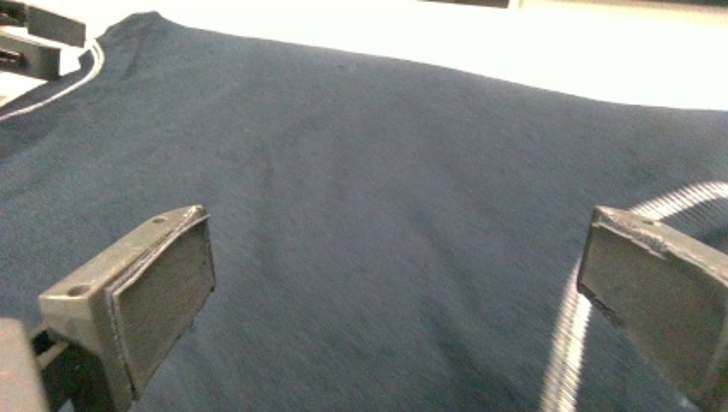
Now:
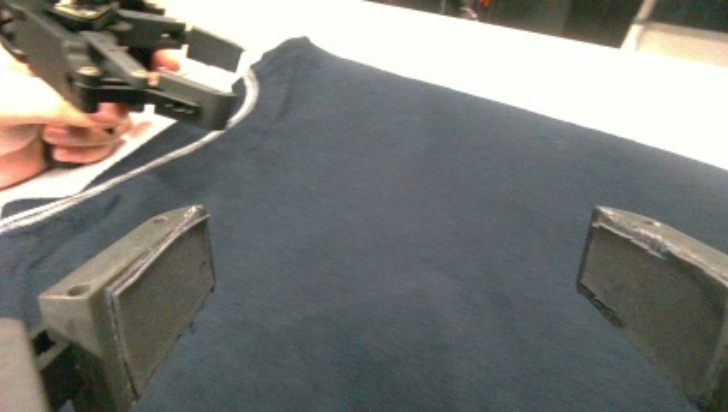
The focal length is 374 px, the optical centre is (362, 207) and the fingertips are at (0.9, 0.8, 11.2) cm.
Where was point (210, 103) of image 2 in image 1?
[32, 54]
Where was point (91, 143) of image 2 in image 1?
out of view
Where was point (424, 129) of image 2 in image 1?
[248, 73]
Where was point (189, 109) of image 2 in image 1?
[12, 58]
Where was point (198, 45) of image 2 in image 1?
[38, 22]
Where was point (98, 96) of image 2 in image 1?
out of view
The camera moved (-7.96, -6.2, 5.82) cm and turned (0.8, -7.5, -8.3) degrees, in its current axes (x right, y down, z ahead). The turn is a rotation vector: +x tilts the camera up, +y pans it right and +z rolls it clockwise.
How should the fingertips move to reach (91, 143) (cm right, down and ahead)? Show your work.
Same point in image 1: out of view, so can't triangulate
Depth ≈ 24.4 cm
Right of the camera ≈ -17.9 cm
Down from the camera ≈ -4.2 cm
From the fingertips = (right, down, depth) - fingertips = (-17.9, -4.2, 24.4) - (0.9, 0.8, 11.2) = (-18.8, -5.0, 13.2) cm
If I closed now, would that point be between the fingertips? no
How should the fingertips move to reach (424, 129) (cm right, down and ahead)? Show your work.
Same point in image 1: (248, 73)
Lens distortion: small
Without the rotation = (248, 73) rotated by (-0.8, 7.5, 8.3) degrees = (319, 71)
Disparity in x = 319 - 424 = -105 px
Pixels from centre = 319 - 362 = -43 px
Depth = (focal length × move right - pixels from centre × move ahead) / disparity = (374 × (-7.96) - (-43) × 5.82) / (-105) = (-2977.04 - (-250.26)) / (-105) = -2726.78 / (-105) = 26.0 cm
Right of the camera = (x - centre x) × depth / focal length = (424 - 362) × 26.0 / 374 = 4.3 cm
Down from the camera = (y - centre y) × depth / focal length = (129 - 207) × 26.0 / 374 = -5.4 cm
From the fingertips = (right, down, depth) - fingertips = (4.3, -5.4, 26.0) - (0.9, 0.8, 11.2) = (3.4, -6.2, 14.8) cm
If I closed now, would that point be between the fingertips? no
